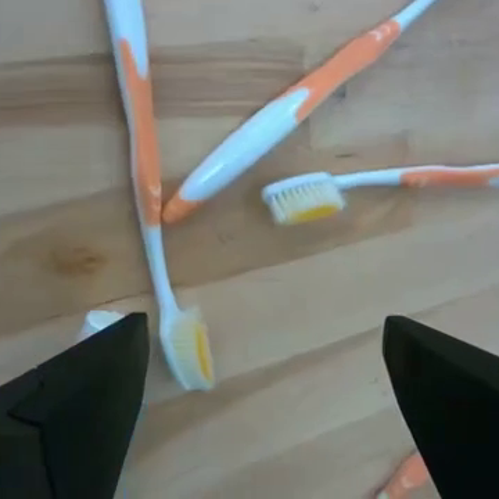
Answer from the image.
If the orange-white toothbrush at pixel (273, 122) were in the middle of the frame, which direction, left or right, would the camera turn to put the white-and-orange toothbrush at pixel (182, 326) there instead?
left

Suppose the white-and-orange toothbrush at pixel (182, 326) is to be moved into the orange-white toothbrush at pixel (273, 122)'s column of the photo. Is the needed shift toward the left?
no

